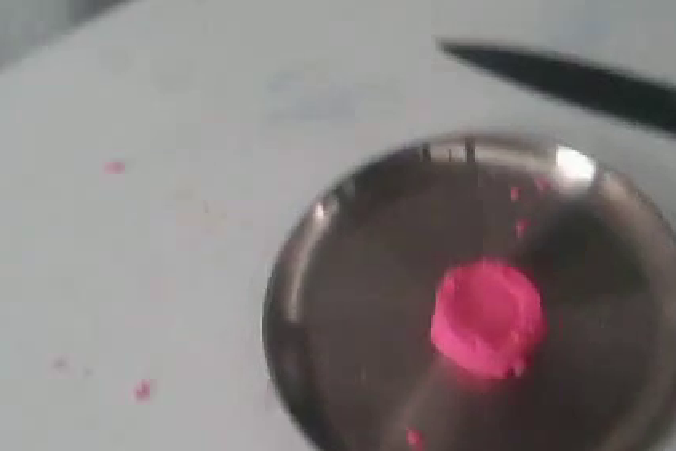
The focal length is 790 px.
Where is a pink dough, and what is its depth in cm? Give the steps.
Position in the image: (489, 317)
Edges: (437, 292), (539, 343)
Size in pixels = √((539 − 437)² + (343 − 292)²) = 114 px
Real size ≈ 6.7 cm
Depth = focal length × real size ÷ size in pixels = 790 × 6.7 ÷ 114 = 46.4 cm
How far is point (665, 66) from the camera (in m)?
0.592
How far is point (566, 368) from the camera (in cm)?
46.4
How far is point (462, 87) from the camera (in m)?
0.600
